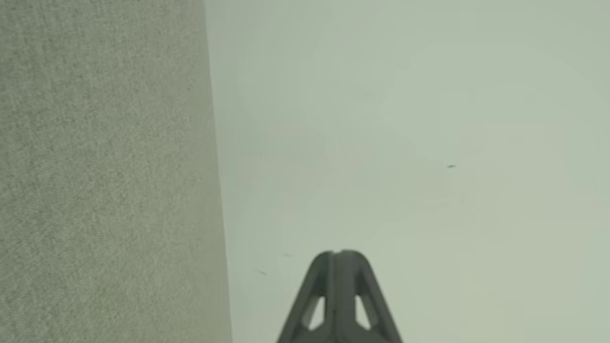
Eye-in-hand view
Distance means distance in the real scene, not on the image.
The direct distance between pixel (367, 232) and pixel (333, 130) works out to 5.7 inches.
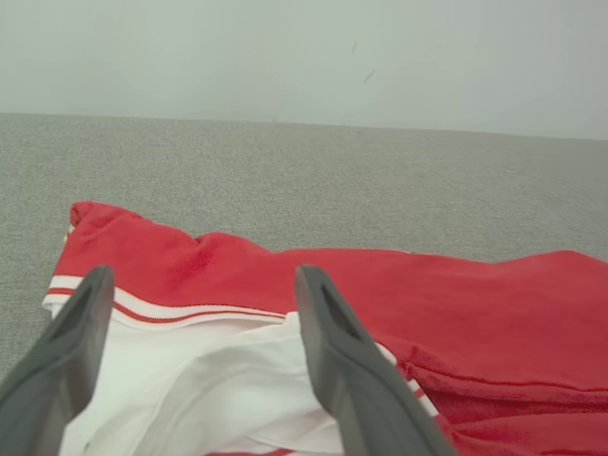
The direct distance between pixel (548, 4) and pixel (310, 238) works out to 22.2 inches.
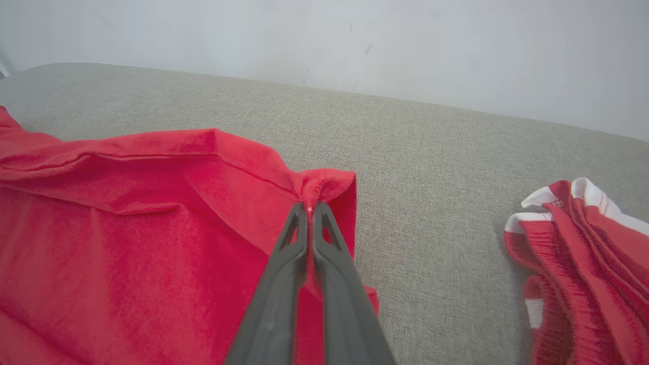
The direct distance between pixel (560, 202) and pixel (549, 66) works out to 13.8 inches.
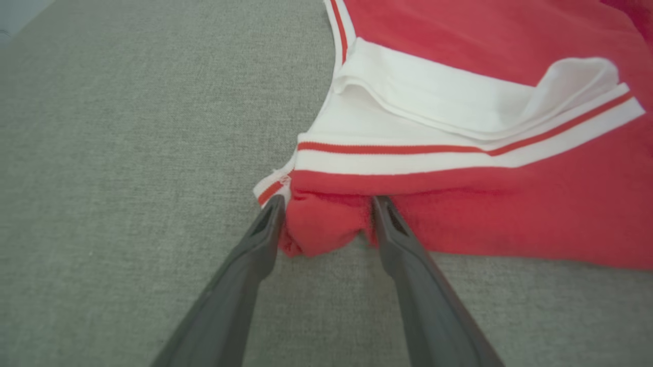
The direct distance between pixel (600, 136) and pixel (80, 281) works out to 9.1 inches.
